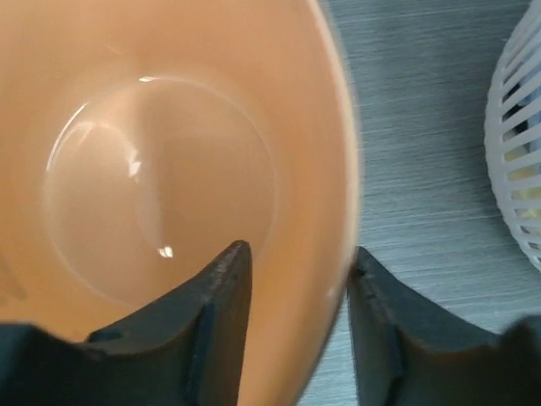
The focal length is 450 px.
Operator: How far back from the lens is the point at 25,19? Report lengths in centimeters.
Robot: 20.3
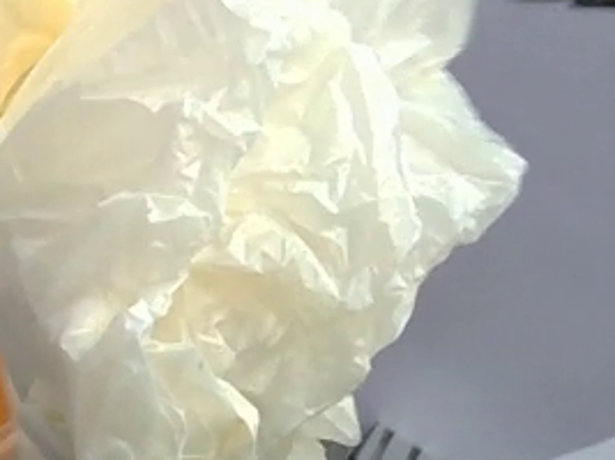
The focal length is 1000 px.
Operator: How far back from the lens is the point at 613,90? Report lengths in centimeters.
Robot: 81.0
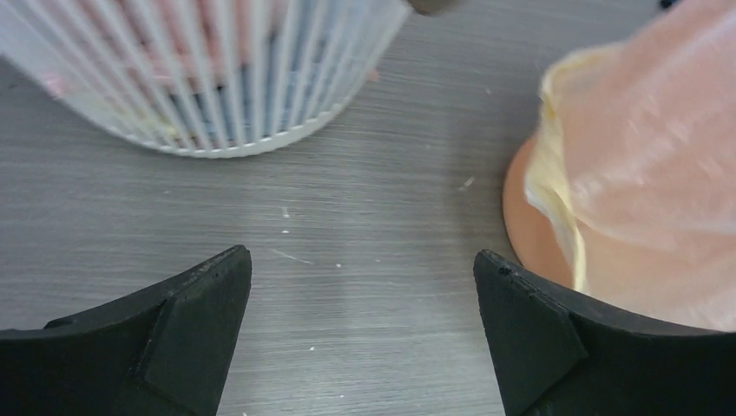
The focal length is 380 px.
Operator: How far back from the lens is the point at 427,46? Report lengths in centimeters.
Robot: 42.7
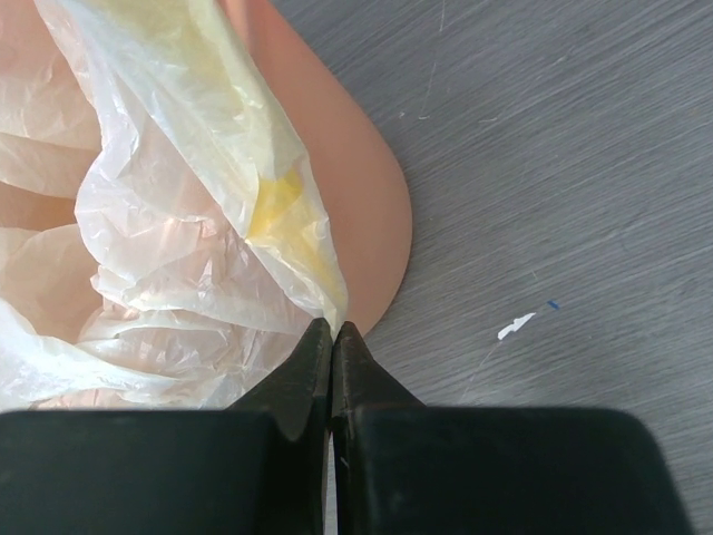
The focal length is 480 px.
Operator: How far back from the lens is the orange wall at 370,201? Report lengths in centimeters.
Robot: 29.7
